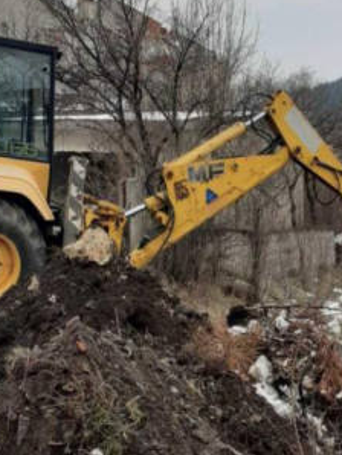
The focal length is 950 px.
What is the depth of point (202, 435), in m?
6.031
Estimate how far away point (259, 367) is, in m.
8.227
